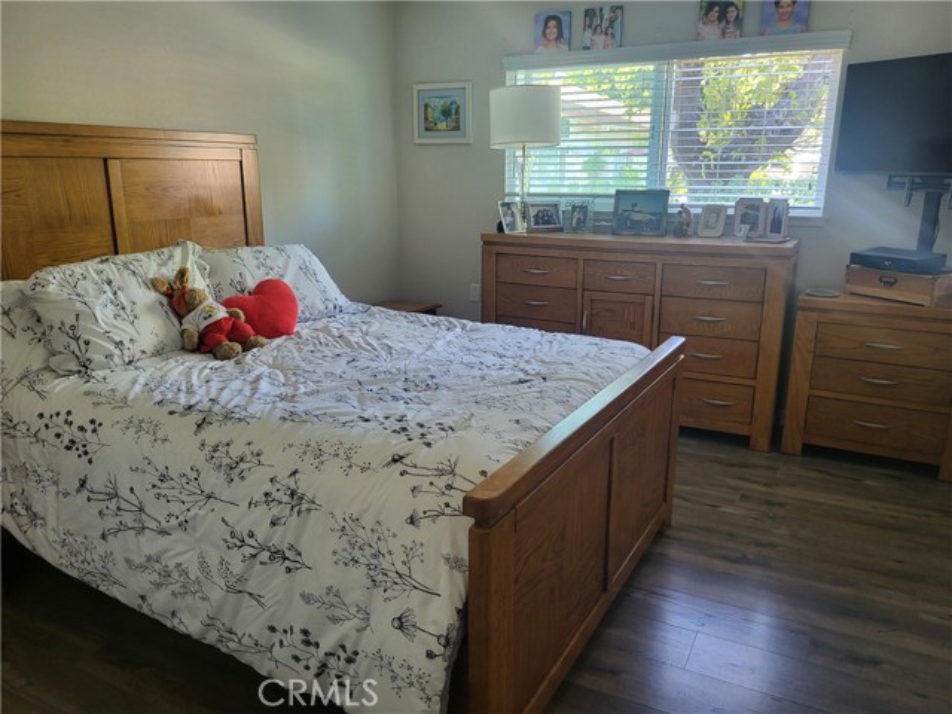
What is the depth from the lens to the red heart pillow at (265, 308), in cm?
263.8
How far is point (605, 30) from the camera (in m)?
3.971
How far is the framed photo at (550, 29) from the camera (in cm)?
412.7
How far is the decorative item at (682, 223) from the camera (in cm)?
380.5
